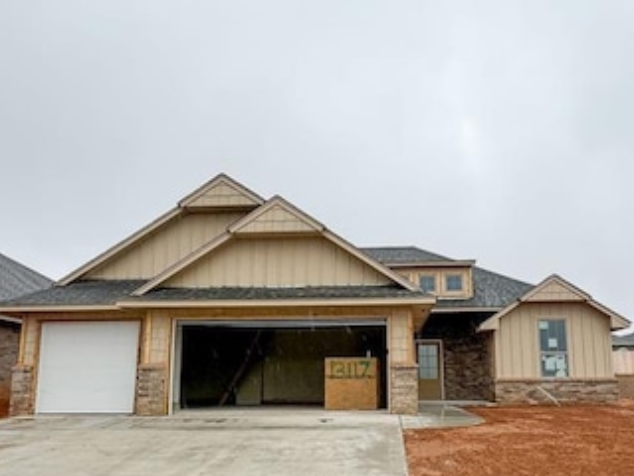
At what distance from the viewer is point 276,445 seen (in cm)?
847

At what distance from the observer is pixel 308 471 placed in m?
6.70

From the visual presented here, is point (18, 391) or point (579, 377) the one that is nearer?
point (18, 391)

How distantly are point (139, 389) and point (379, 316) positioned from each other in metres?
6.43

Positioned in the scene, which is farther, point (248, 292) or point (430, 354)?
point (430, 354)

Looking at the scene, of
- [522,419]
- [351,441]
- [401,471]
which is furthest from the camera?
[522,419]

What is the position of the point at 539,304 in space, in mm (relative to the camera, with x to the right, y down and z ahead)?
(7817, 2432, 16342)

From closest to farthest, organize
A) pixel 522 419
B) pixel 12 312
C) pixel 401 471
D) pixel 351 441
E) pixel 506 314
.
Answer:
pixel 401 471 → pixel 351 441 → pixel 522 419 → pixel 12 312 → pixel 506 314

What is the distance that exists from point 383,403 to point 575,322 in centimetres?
738

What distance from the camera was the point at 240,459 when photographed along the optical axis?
751 centimetres

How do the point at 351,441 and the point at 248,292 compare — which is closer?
the point at 351,441

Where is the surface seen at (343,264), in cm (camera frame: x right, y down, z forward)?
(78, 87, 1338)

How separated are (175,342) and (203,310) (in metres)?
1.33

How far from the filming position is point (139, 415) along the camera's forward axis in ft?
40.2

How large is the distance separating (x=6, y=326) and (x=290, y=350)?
1072cm

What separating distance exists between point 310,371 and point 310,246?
6.95m

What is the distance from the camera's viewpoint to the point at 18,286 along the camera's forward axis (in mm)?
22169

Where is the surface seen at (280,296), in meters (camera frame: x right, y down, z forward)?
(-0.88, 1.60, 12.38)

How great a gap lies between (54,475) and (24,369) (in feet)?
24.8

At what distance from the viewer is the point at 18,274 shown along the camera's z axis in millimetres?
23606

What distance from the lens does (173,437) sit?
371 inches

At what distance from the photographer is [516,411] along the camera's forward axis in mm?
13257

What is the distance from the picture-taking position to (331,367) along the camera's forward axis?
1340cm
